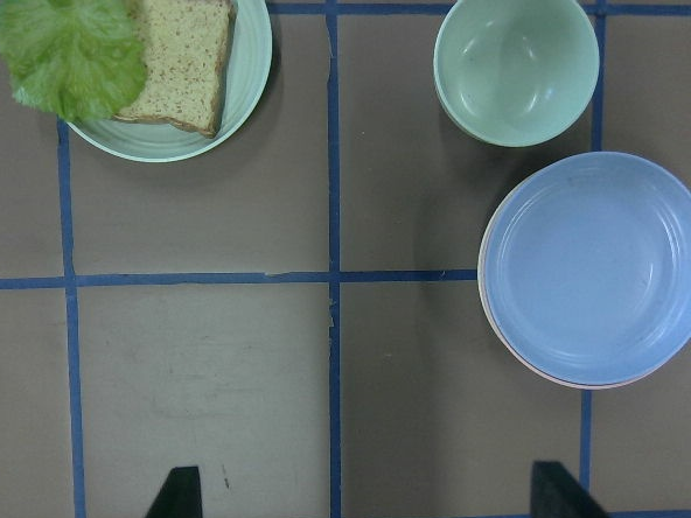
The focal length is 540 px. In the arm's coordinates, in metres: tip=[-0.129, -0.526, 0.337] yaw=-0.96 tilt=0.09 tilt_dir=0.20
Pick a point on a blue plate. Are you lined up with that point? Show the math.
Blue plate: at (586, 259)
Where the gripper would land: (324, 332)
Offset right in the image ~ 0.245 m
Offset up in the image ~ 0.064 m
Image right, in the arm's axes = (cos(yaw), sin(yaw)) = (cos(-0.96), sin(-0.96)) = (0.574, -0.819)
Image up, in the arm's axes = (-sin(yaw), cos(yaw)) = (0.819, 0.574)
Move = offset right * image right + offset up * image up = 0.245 * (0.574, -0.819) + 0.064 * (0.819, 0.574) = (0.193, -0.164) m
New position = tip + move = (-0.129, -0.526) + (0.193, -0.164) = (0.064, -0.690) m
Length of the move = sqrt(0.193**2 + (-0.164)**2) = 0.253 m
Lined up (within 0.02 m)? 0.253 >= 0.02, so no
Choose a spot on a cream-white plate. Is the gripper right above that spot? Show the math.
Cream-white plate: at (139, 142)
Where the gripper would land: (324, 332)
Offset right in the image ~ -0.161 m
Offset up in the image ~ 0.173 m
Image right, in the arm's axes = (cos(yaw), sin(yaw)) = (cos(-0.96), sin(-0.96)) = (0.574, -0.819)
Image up, in the arm's axes = (-sin(yaw), cos(yaw)) = (0.819, 0.574)
Move = offset right * image right + offset up * image up = -0.161 * (0.574, -0.819) + 0.173 * (0.819, 0.574) = (0.049, 0.231) m
New position = tip + move = (-0.129, -0.526) + (0.049, 0.231) = (-0.080, -0.295) m
Length of the move = sqrt(0.049**2 + 0.231**2) = 0.236 m
Lined up (within 0.02 m)? 0.236 >= 0.02, so no
